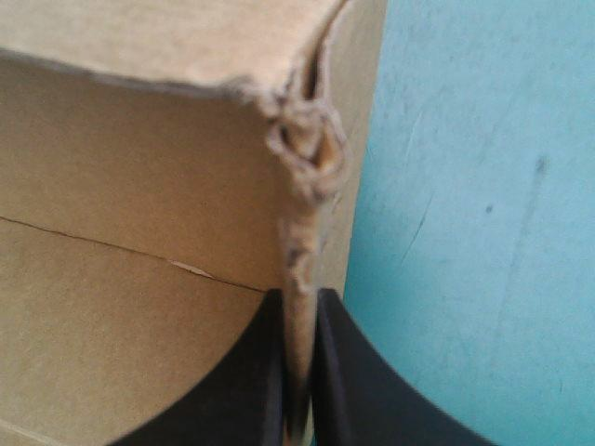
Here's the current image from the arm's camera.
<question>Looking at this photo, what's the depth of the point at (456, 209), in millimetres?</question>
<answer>around 262 mm</answer>
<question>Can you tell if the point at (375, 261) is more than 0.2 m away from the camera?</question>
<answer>yes</answer>
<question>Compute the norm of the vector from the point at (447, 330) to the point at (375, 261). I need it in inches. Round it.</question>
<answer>around 2 in</answer>
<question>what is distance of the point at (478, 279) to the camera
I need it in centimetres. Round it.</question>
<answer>around 26 cm</answer>
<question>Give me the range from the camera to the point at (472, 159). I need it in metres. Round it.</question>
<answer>around 0.26 m</answer>
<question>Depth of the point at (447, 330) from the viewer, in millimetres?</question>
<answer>around 258 mm</answer>
